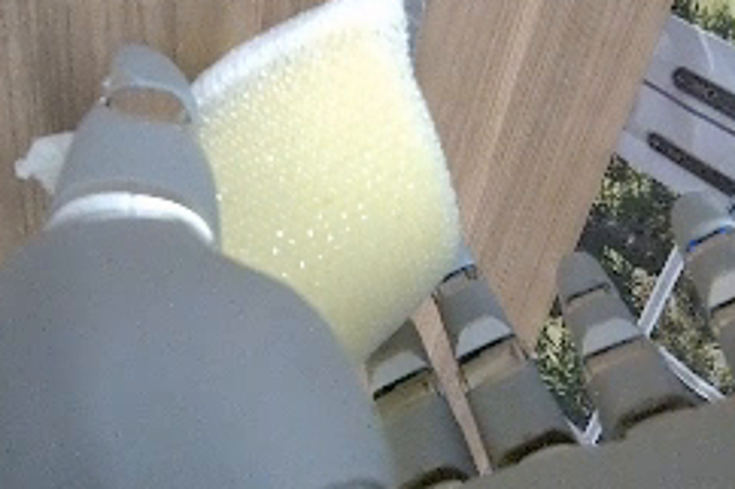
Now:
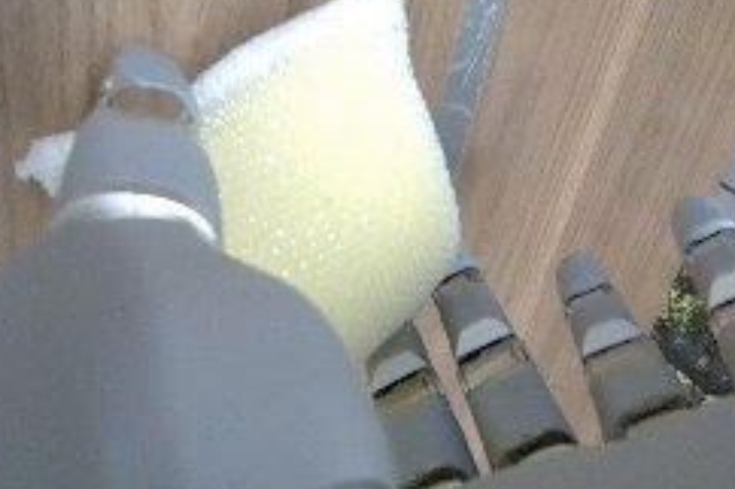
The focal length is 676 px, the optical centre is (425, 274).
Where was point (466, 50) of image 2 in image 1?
out of view
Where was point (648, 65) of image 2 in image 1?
out of view
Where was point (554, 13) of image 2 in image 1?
out of view
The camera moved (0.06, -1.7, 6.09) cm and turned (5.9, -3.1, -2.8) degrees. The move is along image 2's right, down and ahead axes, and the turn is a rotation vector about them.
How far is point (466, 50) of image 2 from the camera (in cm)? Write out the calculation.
In image 1: out of view, so can't triangulate
Estimated depth ≈ 22.9 cm
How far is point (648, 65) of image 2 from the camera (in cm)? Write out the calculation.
In image 1: out of view, so can't triangulate
Estimated depth ≈ 31.0 cm
